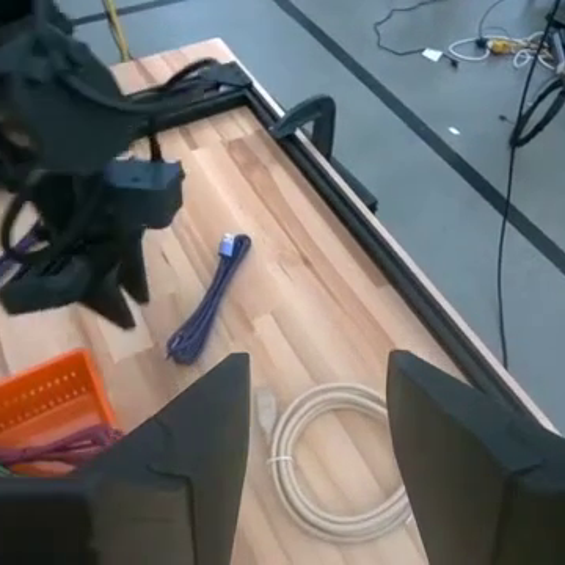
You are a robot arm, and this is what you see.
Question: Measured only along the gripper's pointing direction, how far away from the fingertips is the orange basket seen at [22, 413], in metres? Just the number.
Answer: 0.274

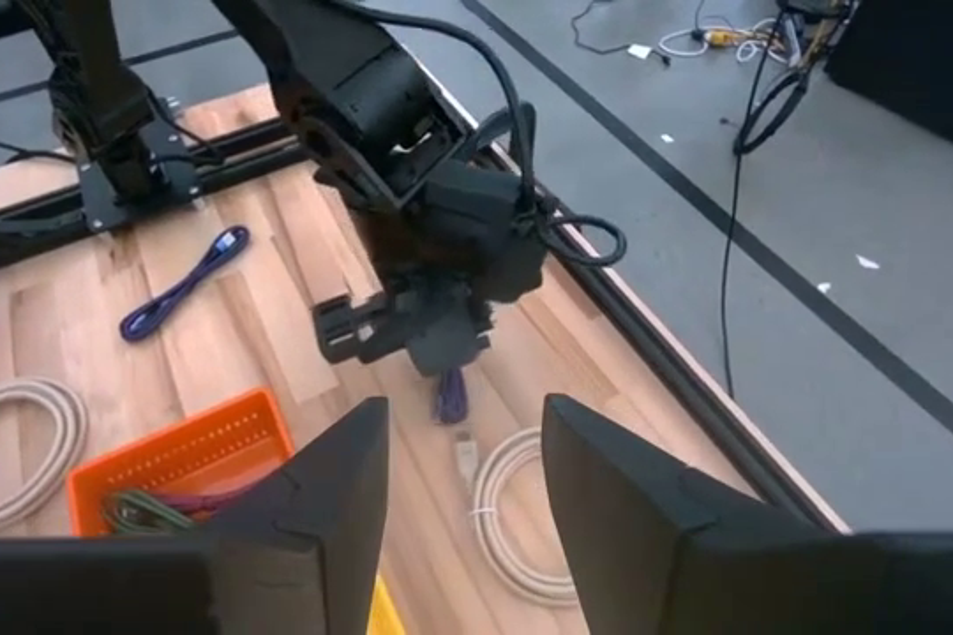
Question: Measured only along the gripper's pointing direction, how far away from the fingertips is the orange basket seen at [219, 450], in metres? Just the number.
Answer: 0.295

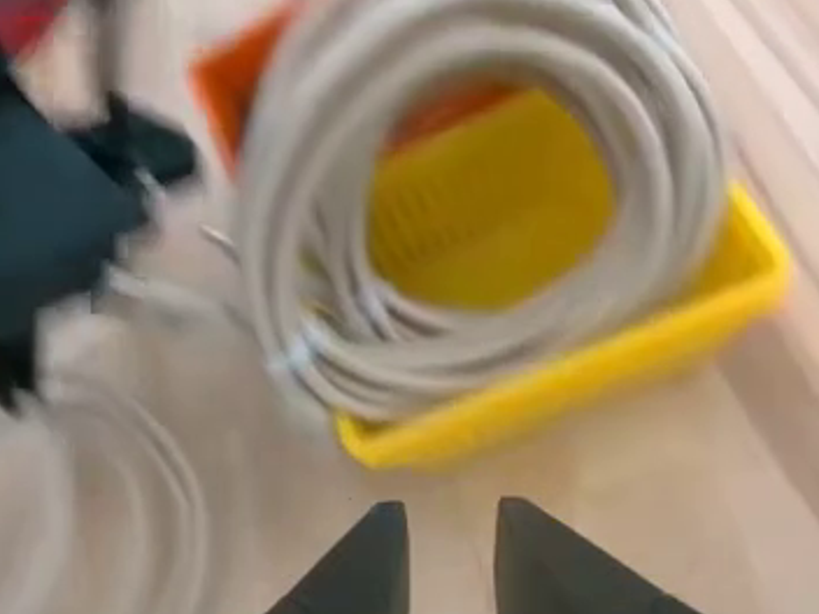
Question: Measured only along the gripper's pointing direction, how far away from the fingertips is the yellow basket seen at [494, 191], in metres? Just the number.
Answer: 0.238

